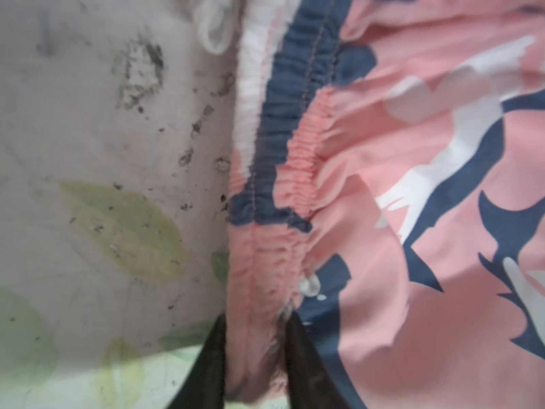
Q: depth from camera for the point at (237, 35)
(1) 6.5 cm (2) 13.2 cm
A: 1
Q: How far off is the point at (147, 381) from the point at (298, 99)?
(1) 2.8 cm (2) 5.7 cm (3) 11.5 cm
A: 3
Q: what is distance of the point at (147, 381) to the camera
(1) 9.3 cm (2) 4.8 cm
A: 1
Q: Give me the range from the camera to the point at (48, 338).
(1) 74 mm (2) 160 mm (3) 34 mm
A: 1
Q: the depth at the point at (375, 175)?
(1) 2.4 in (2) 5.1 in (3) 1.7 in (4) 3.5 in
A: 4
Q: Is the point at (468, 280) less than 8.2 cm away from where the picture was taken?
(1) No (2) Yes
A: 1
